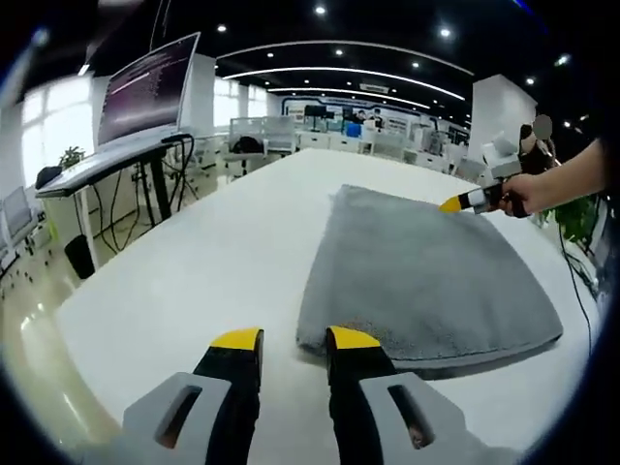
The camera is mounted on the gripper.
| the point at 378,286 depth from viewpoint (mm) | 164 |
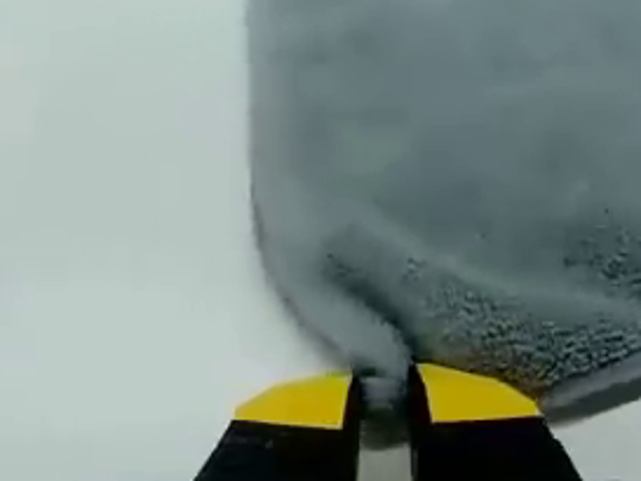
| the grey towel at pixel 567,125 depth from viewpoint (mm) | 168 |
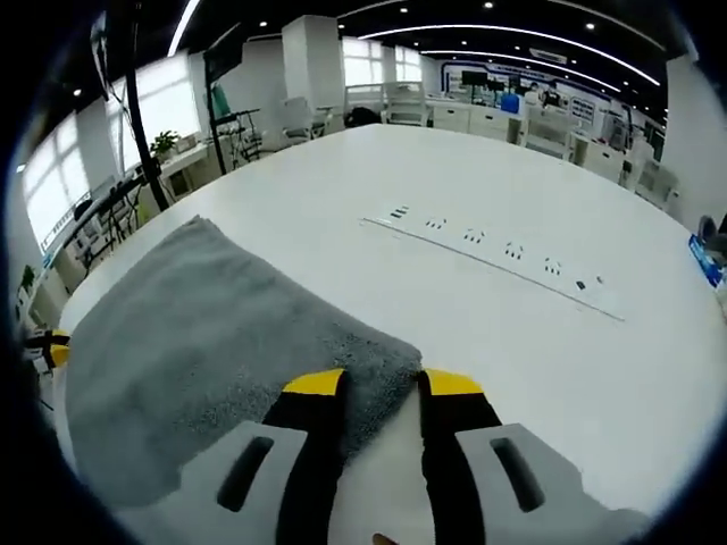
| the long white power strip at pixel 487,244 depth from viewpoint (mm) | 207 |
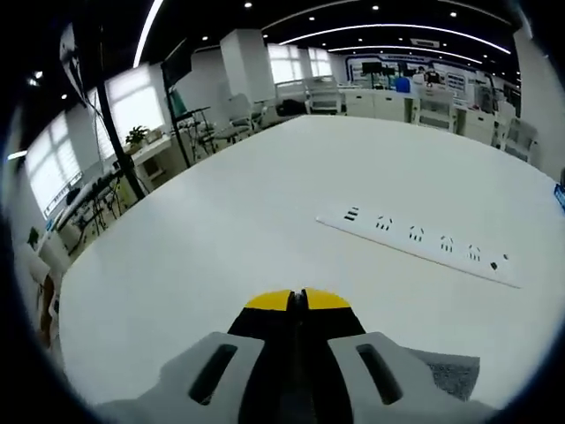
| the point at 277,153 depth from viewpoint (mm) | 452 |
